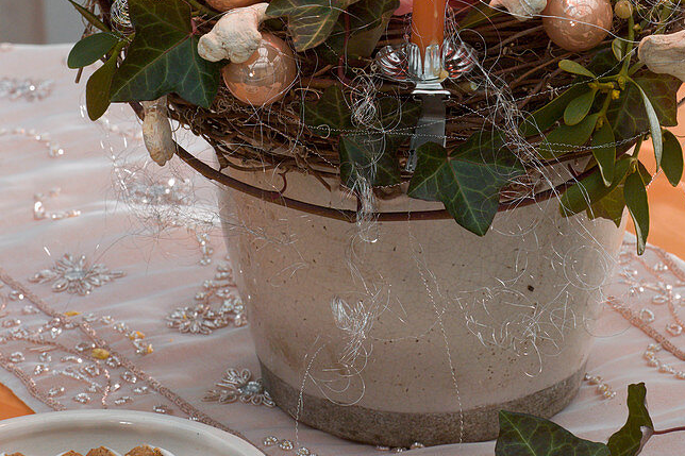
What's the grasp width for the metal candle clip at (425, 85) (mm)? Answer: 30 millimetres
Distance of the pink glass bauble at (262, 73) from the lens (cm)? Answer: 71.7 centimetres
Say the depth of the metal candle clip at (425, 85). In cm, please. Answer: 70.9 centimetres
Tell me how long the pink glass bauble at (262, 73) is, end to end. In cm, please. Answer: 2.7 centimetres
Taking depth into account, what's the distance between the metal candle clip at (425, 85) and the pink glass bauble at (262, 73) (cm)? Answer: 6.1 centimetres
